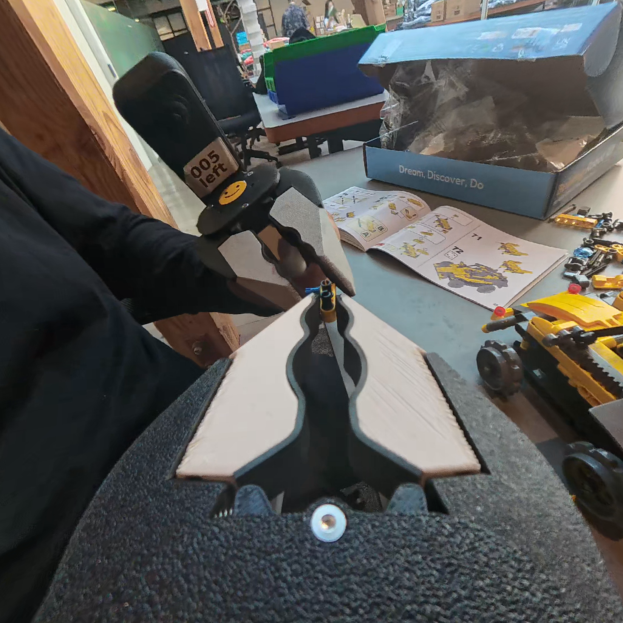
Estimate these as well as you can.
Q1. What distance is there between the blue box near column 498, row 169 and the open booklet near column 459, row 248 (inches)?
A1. roughly 4.8 inches

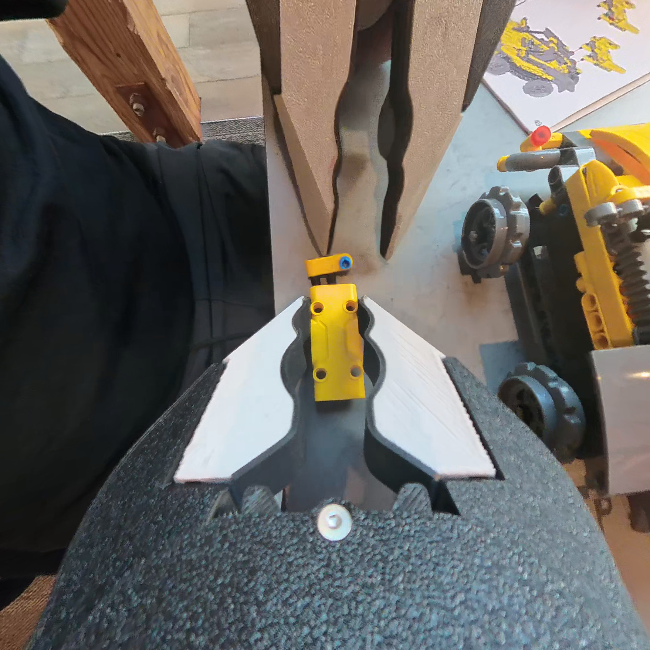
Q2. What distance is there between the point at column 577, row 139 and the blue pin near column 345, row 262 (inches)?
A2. roughly 4.7 inches

